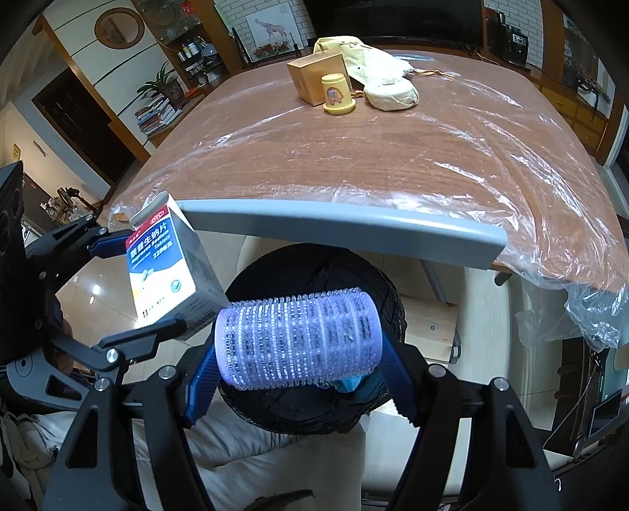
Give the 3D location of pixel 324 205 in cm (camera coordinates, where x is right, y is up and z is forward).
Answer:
(1.3, 3.8, 15.0)

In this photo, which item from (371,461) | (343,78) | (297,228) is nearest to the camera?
(297,228)

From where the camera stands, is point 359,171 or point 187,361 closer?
point 187,361

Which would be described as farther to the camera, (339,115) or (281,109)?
(281,109)

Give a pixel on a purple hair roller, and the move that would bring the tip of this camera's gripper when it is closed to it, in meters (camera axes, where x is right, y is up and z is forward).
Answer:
(299,338), offset (-0.003, 0.007, -0.034)

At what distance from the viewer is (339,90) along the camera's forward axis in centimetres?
20.4

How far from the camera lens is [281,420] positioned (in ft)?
0.823

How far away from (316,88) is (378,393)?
0.345 meters

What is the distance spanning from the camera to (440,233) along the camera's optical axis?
12.2 centimetres

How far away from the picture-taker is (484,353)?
0.680 meters

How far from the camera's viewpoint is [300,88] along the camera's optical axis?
249mm

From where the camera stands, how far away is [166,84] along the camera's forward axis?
136.9cm

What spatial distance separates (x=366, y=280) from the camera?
27.9cm

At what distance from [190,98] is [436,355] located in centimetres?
249.1

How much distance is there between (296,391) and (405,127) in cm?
37.3

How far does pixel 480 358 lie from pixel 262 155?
0.955 metres

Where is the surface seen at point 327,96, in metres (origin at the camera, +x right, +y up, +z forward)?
(0.025, 0.182, 0.213)

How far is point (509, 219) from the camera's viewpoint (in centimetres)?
12.4
